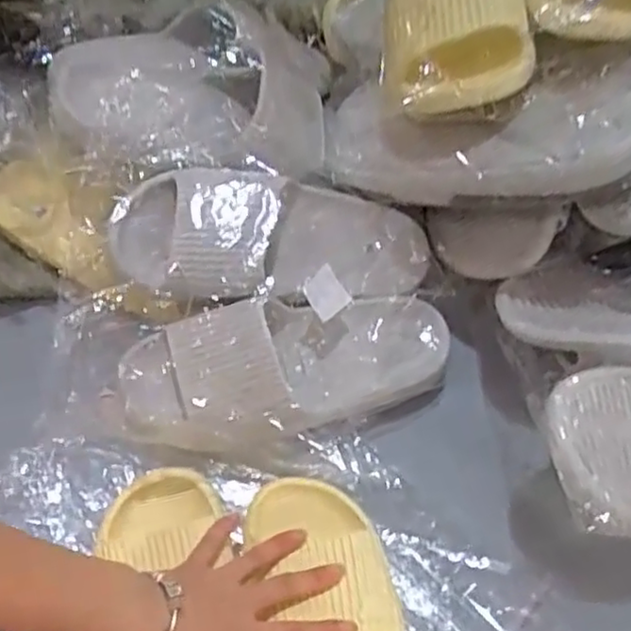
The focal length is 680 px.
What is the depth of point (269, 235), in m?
0.504
